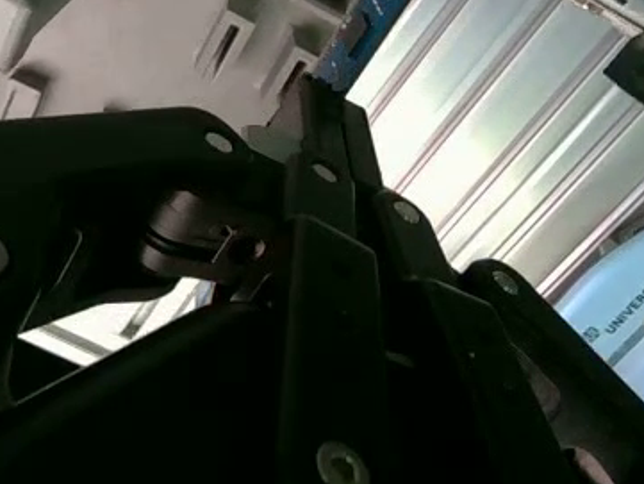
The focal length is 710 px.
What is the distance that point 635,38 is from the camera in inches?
9.19

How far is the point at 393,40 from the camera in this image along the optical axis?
35.3cm

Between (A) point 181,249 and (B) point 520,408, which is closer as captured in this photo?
(B) point 520,408

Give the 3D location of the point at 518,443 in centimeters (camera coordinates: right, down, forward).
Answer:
(2.1, 2.2, 8.1)

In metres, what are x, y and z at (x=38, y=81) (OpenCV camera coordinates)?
(-0.144, -0.081, 0.344)

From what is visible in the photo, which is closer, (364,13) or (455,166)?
(364,13)

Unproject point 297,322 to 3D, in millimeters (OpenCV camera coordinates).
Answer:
(-3, 9, 81)

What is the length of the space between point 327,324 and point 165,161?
1.36 inches

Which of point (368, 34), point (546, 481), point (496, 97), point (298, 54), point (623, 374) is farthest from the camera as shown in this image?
point (623, 374)

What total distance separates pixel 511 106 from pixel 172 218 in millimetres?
307

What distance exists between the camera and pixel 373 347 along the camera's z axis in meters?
0.08

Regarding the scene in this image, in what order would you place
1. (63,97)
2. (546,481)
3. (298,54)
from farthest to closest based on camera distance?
(63,97)
(298,54)
(546,481)

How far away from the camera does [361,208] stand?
0.13 m

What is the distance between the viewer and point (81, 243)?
0.10m

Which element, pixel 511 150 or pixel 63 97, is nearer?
pixel 63 97

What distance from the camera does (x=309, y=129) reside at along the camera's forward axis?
0.14m

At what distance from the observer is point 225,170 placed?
0.347 feet

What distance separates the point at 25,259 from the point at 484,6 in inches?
12.53

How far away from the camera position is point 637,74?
0.742ft

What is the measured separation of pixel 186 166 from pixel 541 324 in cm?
6.3

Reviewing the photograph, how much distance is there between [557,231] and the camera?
0.42 m

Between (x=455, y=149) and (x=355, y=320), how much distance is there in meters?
0.32

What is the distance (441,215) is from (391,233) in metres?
0.30
